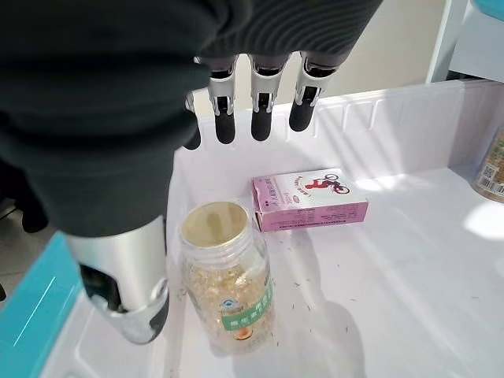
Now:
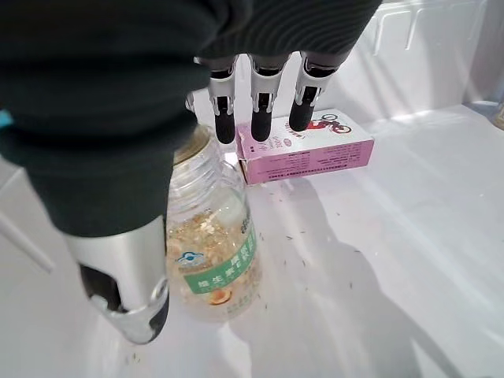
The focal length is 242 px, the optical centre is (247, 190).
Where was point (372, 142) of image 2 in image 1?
[366, 203]
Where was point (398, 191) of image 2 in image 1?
[387, 248]
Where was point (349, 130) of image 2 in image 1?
[347, 191]
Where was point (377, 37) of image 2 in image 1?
[372, 115]
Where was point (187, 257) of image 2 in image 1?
[226, 304]
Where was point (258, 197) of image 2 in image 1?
[270, 245]
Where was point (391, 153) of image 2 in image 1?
[383, 212]
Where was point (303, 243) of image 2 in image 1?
[308, 290]
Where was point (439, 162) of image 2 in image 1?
[423, 223]
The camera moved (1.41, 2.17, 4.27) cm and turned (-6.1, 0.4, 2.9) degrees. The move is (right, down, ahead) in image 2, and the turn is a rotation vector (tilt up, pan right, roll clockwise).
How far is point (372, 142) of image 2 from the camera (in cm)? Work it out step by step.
In image 1: (366, 203)
Lens distortion: small
Without the rotation = (366, 203) rotated by (6.1, -0.4, -2.9) degrees = (364, 171)
Shift in y = 171 - 142 = 29 px
Pixels from centre = 171 - 190 = -19 px
Depth = (focal length × move down - pixels from centre × move ahead) / shift = (242 × 2.17 - (-19) × 4.27) / 29 = (525.14 - (-81.13)) / 29 = 606.27 / 29 = 20.9 cm
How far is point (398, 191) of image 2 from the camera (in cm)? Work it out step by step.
In image 1: (387, 248)
Lens distortion: small
Without the rotation = (387, 248) rotated by (6.1, -0.4, -2.9) degrees = (384, 214)
Shift in y = 214 - 191 = 23 px
Pixels from centre = 214 - 190 = 24 px
Depth = (focal length × move down - pixels from centre × move ahead) / shift = (242 × 2.17 - 24 × 4.27) / 23 = (525.14 - 102.48) / 23 = 422.66 / 23 = 18.4 cm
